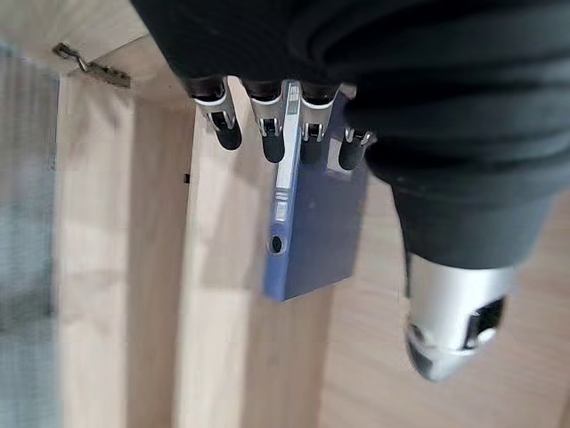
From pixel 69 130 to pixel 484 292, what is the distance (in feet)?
2.037

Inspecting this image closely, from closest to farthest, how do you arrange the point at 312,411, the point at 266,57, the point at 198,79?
the point at 266,57, the point at 198,79, the point at 312,411

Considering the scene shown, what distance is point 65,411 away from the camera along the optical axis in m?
0.542

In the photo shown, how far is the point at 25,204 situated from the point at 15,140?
109mm

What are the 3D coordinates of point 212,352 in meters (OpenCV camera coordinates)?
(-0.093, 0.146, 0.332)

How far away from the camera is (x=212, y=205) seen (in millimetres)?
295

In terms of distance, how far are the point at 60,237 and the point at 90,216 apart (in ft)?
0.204

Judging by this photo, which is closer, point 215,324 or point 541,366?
point 215,324

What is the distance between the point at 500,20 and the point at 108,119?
62.0 centimetres

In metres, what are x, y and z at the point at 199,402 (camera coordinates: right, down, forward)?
(-0.108, 0.203, 0.328)

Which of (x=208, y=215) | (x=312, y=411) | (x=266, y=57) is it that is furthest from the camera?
(x=312, y=411)

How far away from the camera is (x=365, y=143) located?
0.151 meters

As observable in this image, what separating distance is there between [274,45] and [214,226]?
25.3 centimetres

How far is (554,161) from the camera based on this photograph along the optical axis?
4.7 cm

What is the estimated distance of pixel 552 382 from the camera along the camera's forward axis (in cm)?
38.5

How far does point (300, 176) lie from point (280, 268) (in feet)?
0.399

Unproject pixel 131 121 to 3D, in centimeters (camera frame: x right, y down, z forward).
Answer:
(-30.7, -20.8, 53.9)

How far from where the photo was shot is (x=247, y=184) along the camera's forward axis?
1.070 ft

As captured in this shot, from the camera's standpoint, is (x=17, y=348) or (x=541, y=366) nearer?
(x=541, y=366)

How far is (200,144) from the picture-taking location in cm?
27.8

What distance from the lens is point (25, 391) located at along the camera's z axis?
53.7cm

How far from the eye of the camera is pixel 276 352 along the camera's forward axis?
1.435 feet

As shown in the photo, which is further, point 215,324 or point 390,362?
point 390,362
